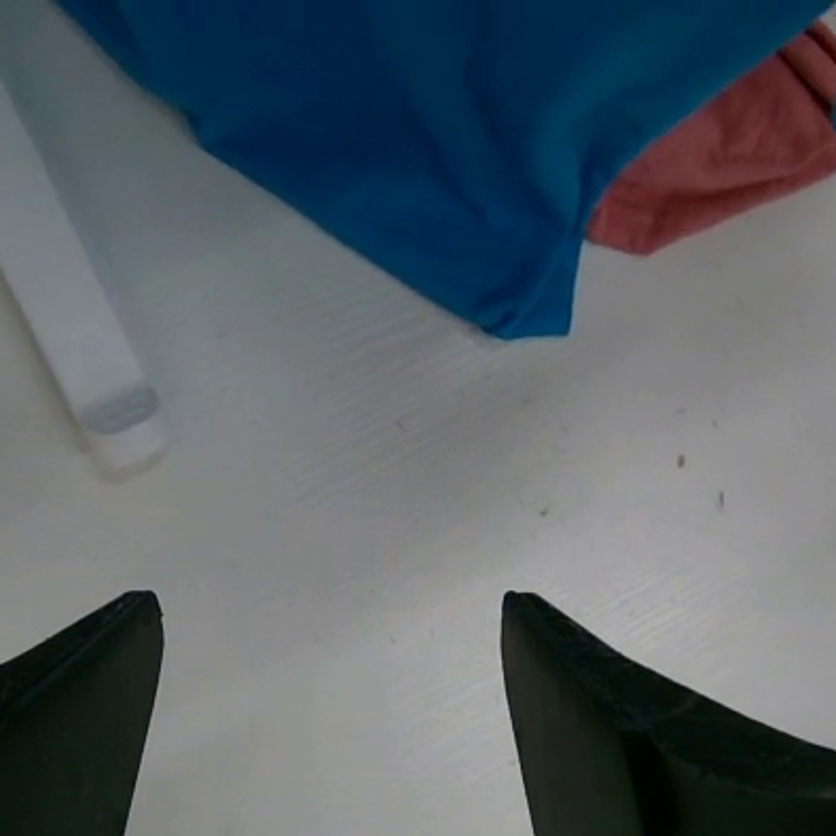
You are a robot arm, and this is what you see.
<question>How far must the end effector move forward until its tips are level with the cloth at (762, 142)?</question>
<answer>About 27.5 cm.</answer>
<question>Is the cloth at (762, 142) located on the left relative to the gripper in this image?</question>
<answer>No.</answer>
